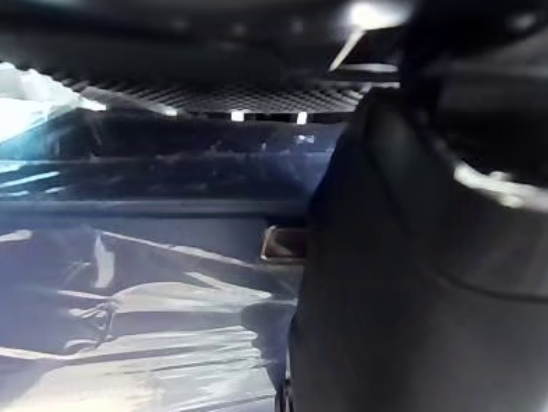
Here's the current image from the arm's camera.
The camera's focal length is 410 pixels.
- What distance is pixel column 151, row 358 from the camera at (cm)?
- 12.0 centimetres
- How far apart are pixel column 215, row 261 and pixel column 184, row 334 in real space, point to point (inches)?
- 1.1 inches
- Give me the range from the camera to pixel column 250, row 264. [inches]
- 4.4 inches
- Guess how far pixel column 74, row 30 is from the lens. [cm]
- 5.2 centimetres
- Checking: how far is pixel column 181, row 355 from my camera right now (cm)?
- 12.2 centimetres
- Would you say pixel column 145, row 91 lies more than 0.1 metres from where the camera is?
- Nope
